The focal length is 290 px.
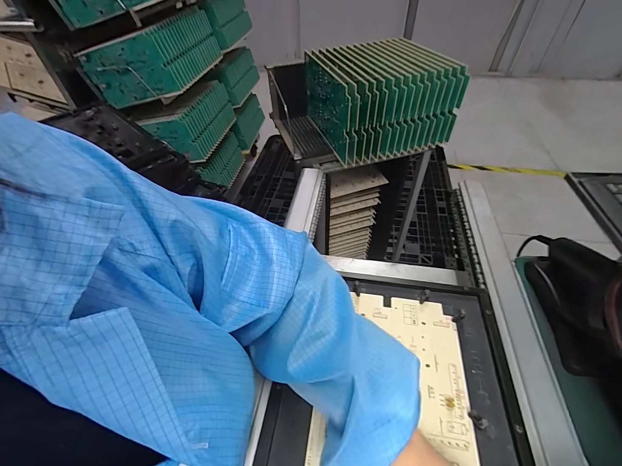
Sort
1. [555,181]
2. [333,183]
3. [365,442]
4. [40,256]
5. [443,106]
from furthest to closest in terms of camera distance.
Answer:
[555,181]
[333,183]
[443,106]
[365,442]
[40,256]

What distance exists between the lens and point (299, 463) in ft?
1.002

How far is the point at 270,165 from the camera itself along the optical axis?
5.453ft

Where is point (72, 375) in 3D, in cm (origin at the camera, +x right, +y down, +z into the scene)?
(-12.2, 7.3, 15.0)

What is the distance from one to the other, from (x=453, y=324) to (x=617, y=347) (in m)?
0.154

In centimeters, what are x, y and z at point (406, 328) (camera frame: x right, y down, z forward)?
(12.9, 12.9, 40.0)

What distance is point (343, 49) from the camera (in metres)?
0.679

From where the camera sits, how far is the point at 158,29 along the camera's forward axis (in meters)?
0.852

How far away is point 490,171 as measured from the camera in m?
1.575

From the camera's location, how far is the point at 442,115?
63.6cm

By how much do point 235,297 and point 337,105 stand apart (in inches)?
19.26

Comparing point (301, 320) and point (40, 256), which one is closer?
point (40, 256)

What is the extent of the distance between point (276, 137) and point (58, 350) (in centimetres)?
167.9

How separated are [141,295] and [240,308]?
9.8 cm

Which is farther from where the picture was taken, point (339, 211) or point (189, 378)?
point (339, 211)

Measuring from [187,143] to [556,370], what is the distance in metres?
1.103

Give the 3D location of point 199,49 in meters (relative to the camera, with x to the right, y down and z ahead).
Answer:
(-0.362, -0.594, 0.953)

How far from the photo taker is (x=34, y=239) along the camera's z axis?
0.492 ft

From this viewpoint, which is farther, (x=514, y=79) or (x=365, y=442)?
(x=514, y=79)

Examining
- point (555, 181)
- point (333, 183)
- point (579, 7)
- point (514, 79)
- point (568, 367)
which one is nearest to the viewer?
point (568, 367)

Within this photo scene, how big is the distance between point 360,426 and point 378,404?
0.020m

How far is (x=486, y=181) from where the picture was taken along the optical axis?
158.0cm

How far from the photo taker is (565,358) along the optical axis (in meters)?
0.354
